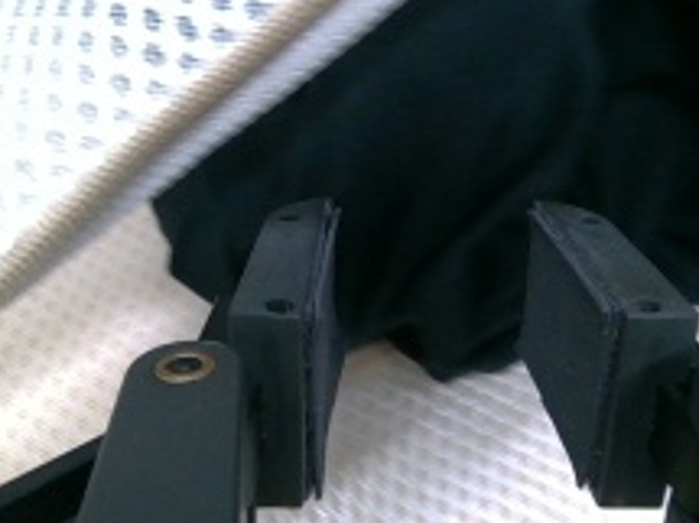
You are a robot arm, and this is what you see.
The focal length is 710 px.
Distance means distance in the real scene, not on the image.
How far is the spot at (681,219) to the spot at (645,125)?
About 2.0 cm.

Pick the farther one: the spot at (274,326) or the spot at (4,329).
The spot at (4,329).

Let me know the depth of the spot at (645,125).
About 12.7 cm.

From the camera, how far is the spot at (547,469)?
About 13.3 cm.

